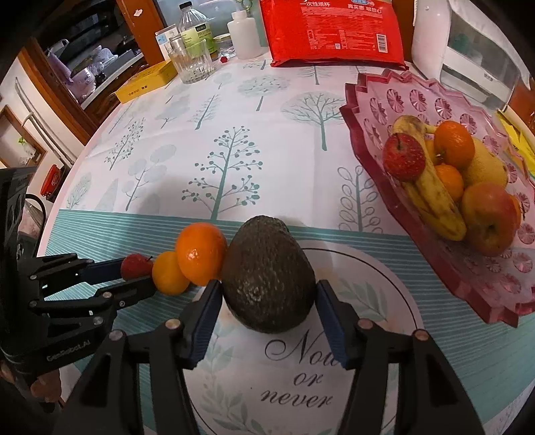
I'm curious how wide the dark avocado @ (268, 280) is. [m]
Around 0.052 meters
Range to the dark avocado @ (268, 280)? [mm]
Around 99 millimeters
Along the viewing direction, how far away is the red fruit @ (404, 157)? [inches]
Around 4.1 inches
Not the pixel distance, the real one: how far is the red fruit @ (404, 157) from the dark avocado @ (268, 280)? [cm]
Around 11.4 centimeters
